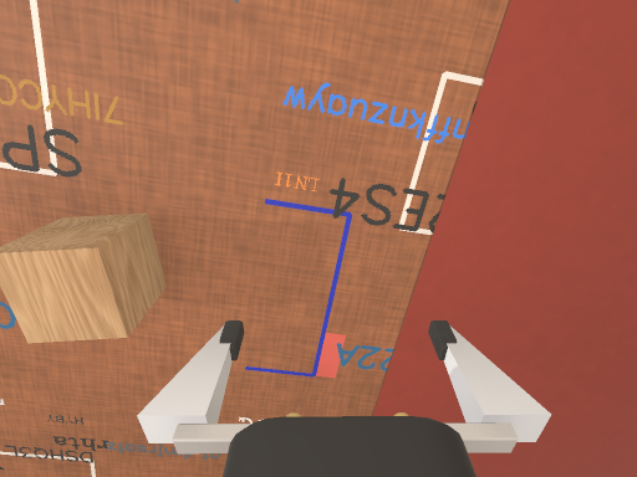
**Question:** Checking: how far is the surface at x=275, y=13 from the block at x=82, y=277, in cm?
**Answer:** 16.7 centimeters

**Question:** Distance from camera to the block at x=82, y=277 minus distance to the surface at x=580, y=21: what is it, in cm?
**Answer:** -70.0 centimeters

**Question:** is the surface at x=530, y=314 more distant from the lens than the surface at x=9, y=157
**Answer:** Yes

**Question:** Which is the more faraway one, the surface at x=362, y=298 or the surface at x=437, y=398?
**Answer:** The surface at x=437, y=398

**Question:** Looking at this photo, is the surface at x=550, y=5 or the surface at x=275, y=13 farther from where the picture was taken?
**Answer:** The surface at x=550, y=5

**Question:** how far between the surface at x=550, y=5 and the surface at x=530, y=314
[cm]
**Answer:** 98.5 centimeters

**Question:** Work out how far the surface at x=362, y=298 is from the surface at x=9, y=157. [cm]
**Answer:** 23.7 centimeters

